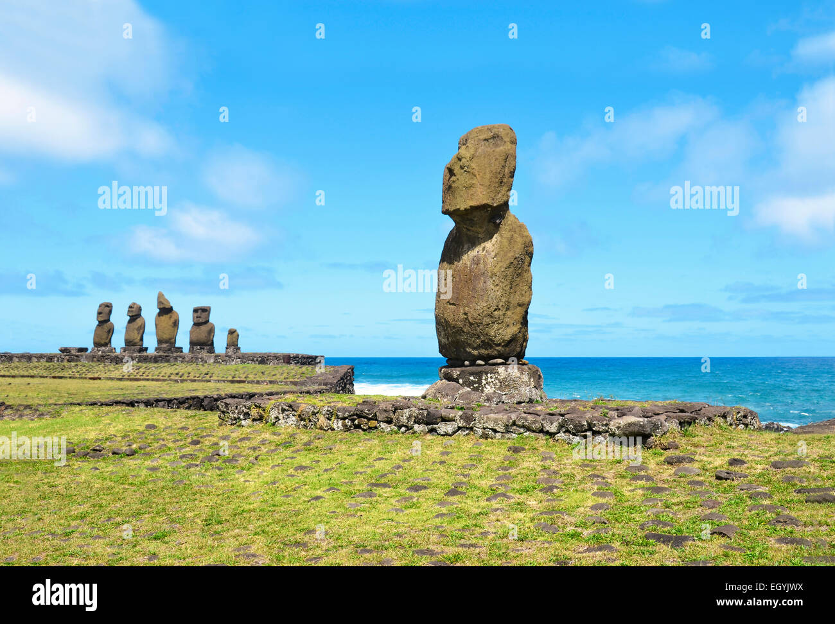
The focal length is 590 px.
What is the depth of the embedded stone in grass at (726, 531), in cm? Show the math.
Opposite edges: (711, 529), (735, 534)
True span ≈ 26.4 cm
Span in pixels = √((735 - 711)² + (534 - 529)²) = 25 px
Depth = focal length · true span / span in pixels = 590 · 26.4 / 25 = 623.0 cm
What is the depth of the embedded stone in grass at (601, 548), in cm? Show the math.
Opposite edges: (582, 550), (616, 549)
True span ≈ 35.4 cm
Span in pixels = √((616 - 582)² + (550 - 549)²) = 34 px
Depth = focal length · true span / span in pixels = 590 · 35.4 / 34 = 614.3 cm
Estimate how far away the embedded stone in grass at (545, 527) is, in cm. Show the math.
Opposite edges: (535, 524), (558, 531)
True span ≈ 29.3 cm
Span in pixels = √((558 - 535)² + (531 - 524)²) = 24 px
Depth = focal length · true span / span in pixels = 590 · 29.3 / 24 = 720.3 cm
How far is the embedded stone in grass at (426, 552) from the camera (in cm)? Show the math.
Opposite edges: (413, 551), (443, 552)
True span ≈ 32.7 cm
Span in pixels = √((443 - 413)² + (552 - 551)²) = 30 px
Depth = focal length · true span / span in pixels = 590 · 32.7 / 30 = 643.1 cm
